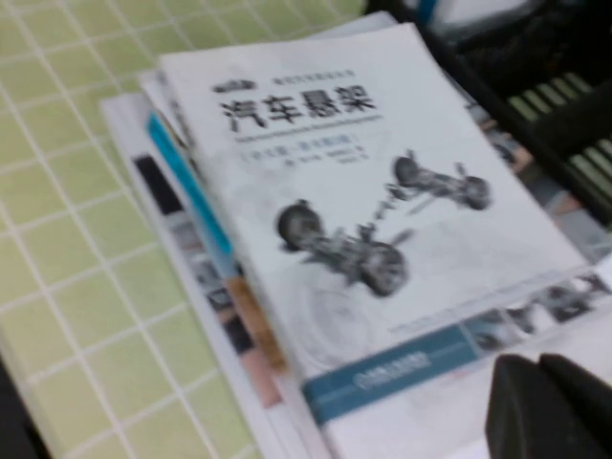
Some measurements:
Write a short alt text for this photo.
A stack of books and magazines, topped by a Chinese-language book with a vehicle chassis on its cover, lies on a green checked surface.
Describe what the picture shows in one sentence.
A slightly blurry view from above shows a pale book with Chinese characters and a picture of wheels and axles, resting on other printed items over a yellow-green grid-patterned surface, with dark slatted objects at the upper right and a black gripper part at the lower right.
Estimate how far from the lens the book seen at <382, 191> is. I need it in inches.
From the lens, the book seen at <382, 191> is about 13.3 inches away.
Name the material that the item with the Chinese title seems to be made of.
Paper, with a card cover
Am I right that the surface at <261, 267> is closer to the camera than the surface at <457, 52>, or not?
yes
Camera distance of the surface at <151, 180>? I need it in inches.
Relative to the camera, the surface at <151, 180> sits at a depth of 14.6 inches.
